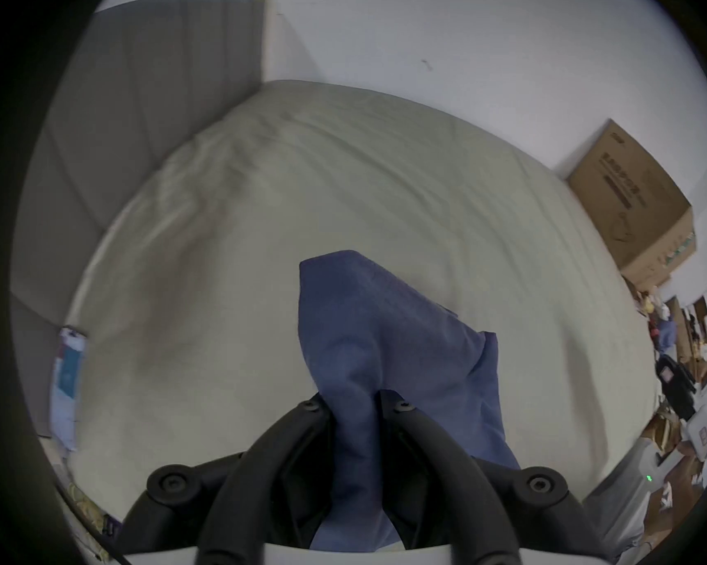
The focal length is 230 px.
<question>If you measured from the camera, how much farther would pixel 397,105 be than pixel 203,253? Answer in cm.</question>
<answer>38.6 cm</answer>
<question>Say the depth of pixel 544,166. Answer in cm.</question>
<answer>76.6 cm</answer>
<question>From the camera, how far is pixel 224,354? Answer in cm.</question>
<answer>19.1 cm</answer>
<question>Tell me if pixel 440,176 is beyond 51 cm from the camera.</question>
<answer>No</answer>
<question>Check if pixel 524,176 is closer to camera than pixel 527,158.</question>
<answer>Yes</answer>
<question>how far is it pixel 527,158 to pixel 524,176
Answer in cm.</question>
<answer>30.9 cm</answer>
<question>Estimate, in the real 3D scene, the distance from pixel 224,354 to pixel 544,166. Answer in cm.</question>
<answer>133.0 cm</answer>
